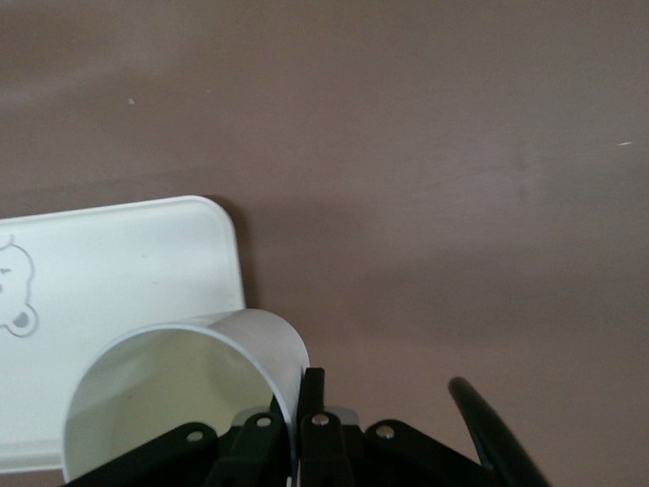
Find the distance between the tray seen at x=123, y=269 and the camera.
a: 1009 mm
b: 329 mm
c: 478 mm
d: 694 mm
b: 329 mm
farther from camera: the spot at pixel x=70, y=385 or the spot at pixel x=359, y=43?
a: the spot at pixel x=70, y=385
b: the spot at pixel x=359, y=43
a: the spot at pixel x=70, y=385
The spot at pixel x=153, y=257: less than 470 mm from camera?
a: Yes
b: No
a: Yes
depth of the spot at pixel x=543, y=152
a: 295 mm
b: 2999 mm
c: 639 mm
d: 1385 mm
a: 295 mm
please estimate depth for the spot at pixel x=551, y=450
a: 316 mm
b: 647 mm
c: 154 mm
a: 316 mm
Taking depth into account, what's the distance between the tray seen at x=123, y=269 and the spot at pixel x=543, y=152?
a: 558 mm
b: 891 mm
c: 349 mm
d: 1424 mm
c: 349 mm
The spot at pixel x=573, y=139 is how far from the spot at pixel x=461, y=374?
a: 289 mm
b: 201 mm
b: 201 mm
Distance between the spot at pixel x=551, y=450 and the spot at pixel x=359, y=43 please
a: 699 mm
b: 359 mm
b: 359 mm
